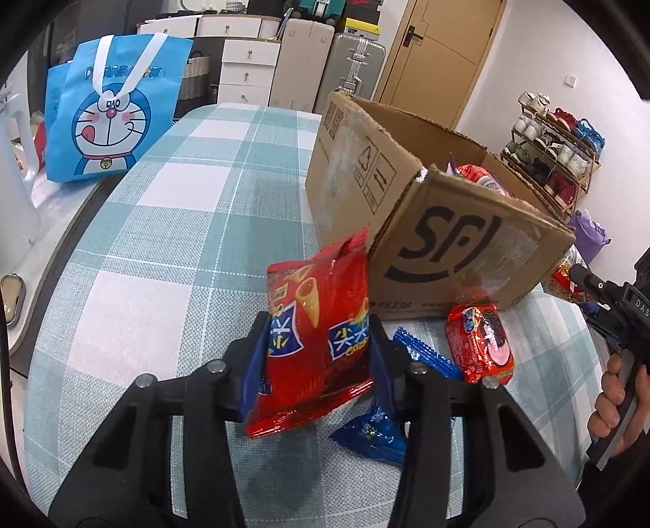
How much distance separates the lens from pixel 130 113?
0.27 m

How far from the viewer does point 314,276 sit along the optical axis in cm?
9.4

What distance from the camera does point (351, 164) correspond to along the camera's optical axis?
0.447ft

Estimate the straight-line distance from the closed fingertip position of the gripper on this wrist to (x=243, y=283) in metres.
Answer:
0.06

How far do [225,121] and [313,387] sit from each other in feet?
1.27

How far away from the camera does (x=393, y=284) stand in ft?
0.40

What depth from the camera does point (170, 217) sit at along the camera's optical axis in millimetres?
177

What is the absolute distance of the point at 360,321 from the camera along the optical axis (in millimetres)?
91

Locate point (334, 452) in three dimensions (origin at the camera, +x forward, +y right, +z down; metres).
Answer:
(0.097, 0.008, 0.101)

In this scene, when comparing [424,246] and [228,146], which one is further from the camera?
[228,146]

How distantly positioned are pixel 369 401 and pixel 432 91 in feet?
8.42

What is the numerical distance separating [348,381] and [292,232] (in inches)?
5.09

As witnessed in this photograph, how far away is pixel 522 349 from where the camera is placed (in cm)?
17.0

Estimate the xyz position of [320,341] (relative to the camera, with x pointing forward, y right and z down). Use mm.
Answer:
(87, 1, 32)

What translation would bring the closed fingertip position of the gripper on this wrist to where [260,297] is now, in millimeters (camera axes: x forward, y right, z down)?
(22, -36, -7)

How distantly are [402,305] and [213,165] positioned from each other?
9.05 inches

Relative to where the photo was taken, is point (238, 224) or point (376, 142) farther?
point (238, 224)

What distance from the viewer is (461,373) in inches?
5.20

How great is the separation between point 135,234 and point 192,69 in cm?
166.3

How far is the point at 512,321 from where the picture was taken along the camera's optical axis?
0.630ft

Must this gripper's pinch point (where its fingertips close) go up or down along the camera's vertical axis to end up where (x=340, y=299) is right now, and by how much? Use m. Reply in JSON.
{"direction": "up", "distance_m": 0.018}

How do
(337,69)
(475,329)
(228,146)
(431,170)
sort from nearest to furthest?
(431,170) → (475,329) → (228,146) → (337,69)

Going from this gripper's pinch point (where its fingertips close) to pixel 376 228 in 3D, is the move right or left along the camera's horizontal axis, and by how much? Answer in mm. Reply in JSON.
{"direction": "right", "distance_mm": 25}

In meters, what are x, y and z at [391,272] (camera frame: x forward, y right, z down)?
(0.115, 0.035, 0.009)

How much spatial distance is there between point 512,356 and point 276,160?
30.4 centimetres

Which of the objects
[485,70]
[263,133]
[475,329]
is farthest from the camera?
[485,70]

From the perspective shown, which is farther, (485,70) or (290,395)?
(485,70)
